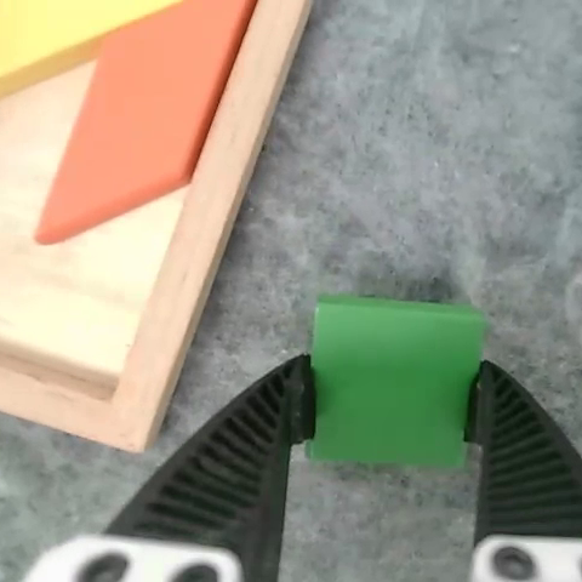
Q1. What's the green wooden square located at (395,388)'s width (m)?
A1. roughly 0.034 meters

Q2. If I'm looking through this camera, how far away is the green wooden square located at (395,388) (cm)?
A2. roughly 12.2 centimeters

